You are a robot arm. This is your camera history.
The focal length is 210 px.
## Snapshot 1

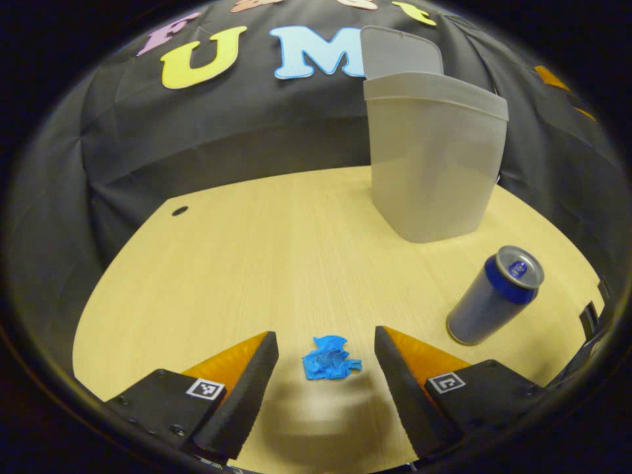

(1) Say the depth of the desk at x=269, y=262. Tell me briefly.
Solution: Maybe 32.2 cm.
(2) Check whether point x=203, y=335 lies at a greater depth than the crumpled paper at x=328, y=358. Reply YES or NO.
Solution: YES
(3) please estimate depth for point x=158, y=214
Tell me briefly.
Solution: Looks like 56.6 cm.
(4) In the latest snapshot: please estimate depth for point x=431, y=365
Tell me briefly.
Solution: About 7.9 cm from the camera.
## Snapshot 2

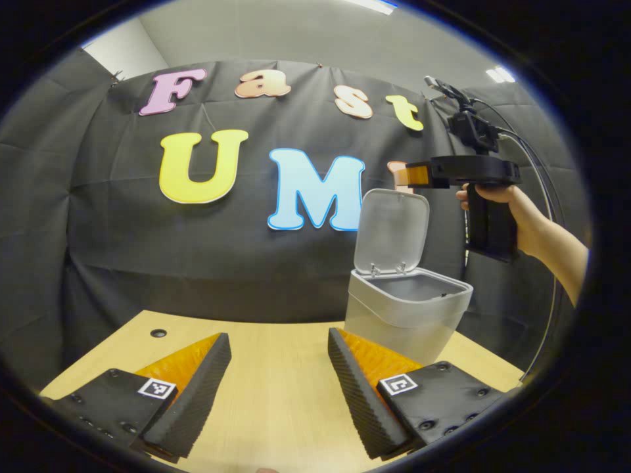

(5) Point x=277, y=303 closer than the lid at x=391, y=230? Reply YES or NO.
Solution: NO
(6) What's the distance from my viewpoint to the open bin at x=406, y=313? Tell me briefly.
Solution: I'd estimate 29.1 cm.
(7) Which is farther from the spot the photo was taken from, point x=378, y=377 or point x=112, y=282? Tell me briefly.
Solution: point x=112, y=282
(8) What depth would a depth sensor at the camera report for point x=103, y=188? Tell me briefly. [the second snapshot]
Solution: 51.6 cm.
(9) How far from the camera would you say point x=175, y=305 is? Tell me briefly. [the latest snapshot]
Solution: Roughly 63.6 cm from the viewpoint.
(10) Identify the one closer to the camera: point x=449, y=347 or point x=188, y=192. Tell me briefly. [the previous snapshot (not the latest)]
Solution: Closer: point x=449, y=347
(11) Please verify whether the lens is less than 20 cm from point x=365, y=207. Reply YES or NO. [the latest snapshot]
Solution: NO
